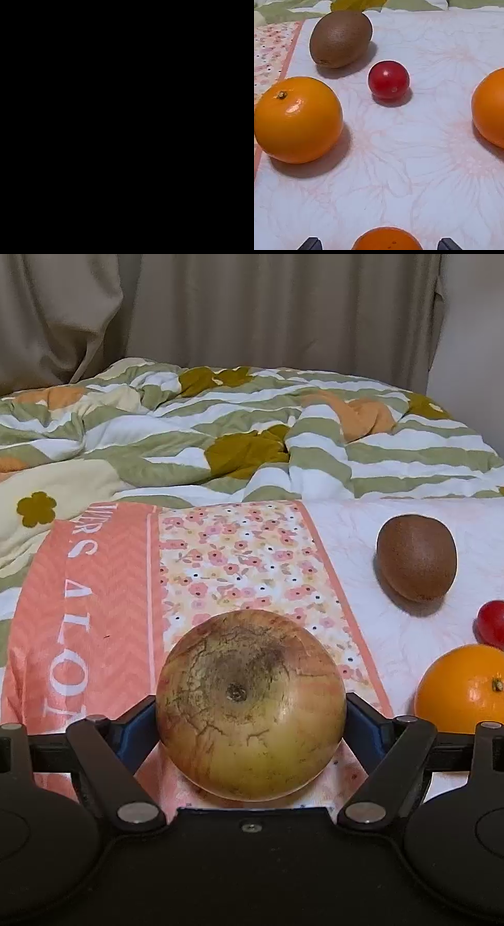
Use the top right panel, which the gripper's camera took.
**Looking at the picture, what's the actual width of the small glossy red ball-shaped fruit at 389,80?**
0.030 metres

**Work out how far the small glossy red ball-shaped fruit at 389,80 is from the camera's viewpoint.**
0.230 metres

**The brown oval kiwi at 341,38 — depth?**
0.254 metres

